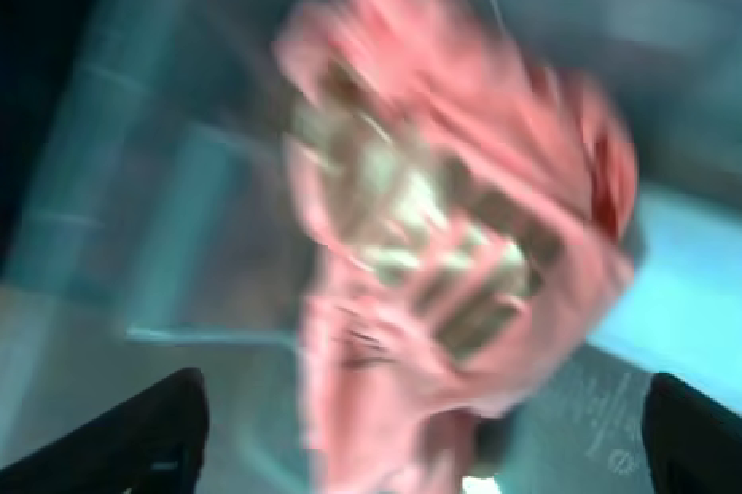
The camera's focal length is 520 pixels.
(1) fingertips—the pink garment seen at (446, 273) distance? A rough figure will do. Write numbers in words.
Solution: one hundred eight millimetres
